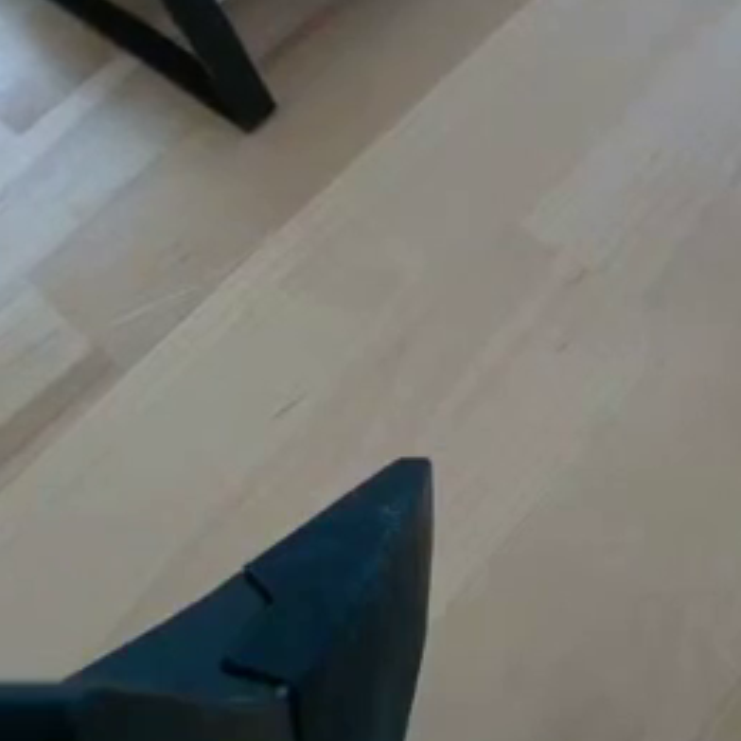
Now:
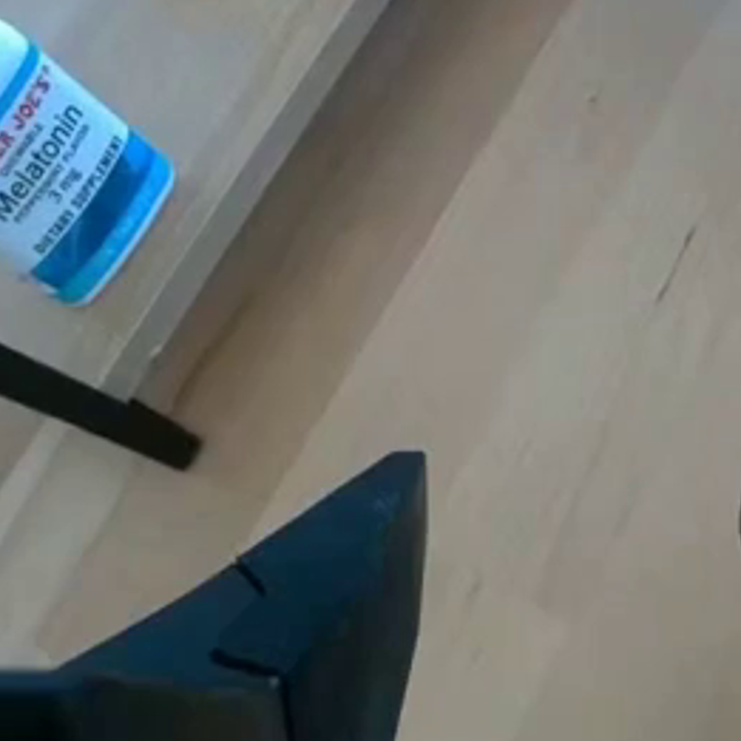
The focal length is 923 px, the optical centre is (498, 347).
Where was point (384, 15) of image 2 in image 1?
out of view
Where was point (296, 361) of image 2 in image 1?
[403, 47]
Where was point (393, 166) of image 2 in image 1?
out of view
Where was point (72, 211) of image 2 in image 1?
out of view
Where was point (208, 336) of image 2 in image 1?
[306, 14]
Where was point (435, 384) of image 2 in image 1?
[562, 85]
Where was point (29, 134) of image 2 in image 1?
out of view
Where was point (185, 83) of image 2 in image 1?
out of view
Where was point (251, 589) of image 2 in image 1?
on the gripper
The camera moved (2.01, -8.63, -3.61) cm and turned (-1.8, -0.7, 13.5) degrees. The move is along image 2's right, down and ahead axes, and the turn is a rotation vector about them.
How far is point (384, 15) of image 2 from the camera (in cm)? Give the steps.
Same point in image 1: out of view, so can't triangulate
Estimated depth ≈ 33.8 cm
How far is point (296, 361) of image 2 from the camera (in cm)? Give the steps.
Same point in image 1: (403, 47)
Lens distortion: small
With the camera's turn undone = (403, 47) rotated by (1.8, 0.7, -13.5) degrees = (342, 45)
Disparity in y = 45 − 361 = -316 px
Pixels from centre = 45 − 347 = -302 px
Depth = (focal length × move down − pixels from centre × move ahead) / disparity = (923 × (-8.63) − (-302) × (-3.61)) / (-316) = (-7965.49 − 1090.22) / (-316) = -9055.71 / (-316) = 28.7 cm
